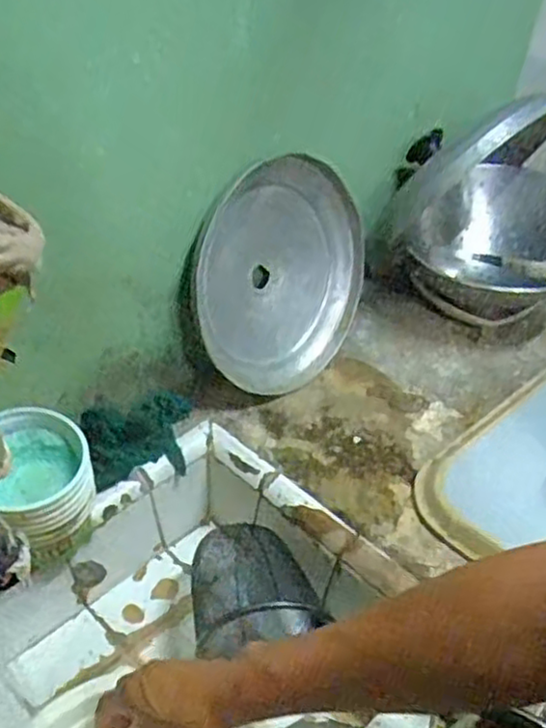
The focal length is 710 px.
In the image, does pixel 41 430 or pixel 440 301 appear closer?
pixel 41 430

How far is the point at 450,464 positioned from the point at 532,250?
1.128ft

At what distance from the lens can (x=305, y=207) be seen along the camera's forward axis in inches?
31.78

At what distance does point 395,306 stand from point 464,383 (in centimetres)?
14.7

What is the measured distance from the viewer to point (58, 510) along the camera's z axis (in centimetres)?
59.9

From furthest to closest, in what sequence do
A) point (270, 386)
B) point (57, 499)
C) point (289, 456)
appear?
point (270, 386), point (289, 456), point (57, 499)

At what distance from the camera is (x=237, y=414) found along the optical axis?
79.4 centimetres

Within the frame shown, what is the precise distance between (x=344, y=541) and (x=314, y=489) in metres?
0.069

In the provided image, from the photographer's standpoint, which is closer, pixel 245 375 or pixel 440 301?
pixel 245 375

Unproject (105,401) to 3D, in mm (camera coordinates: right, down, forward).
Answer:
(-171, 41, 723)

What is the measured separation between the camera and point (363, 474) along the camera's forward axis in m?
0.739

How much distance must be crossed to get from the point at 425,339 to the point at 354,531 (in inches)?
12.01

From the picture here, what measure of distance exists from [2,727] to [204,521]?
304 mm

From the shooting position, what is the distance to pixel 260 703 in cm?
42.2

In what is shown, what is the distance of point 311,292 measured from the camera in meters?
0.834

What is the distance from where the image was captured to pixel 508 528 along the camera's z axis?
663mm

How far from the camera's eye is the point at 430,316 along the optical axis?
0.922 meters

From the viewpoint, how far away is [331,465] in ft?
2.446

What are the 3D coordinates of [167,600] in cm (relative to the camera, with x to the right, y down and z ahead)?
(-11.4, 25.4, 72.3)

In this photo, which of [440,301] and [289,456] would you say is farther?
[440,301]

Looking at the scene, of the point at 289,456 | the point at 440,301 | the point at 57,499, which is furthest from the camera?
the point at 440,301

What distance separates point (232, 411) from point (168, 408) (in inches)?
2.97

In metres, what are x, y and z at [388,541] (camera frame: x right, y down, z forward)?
(0.112, 0.172, 0.670)
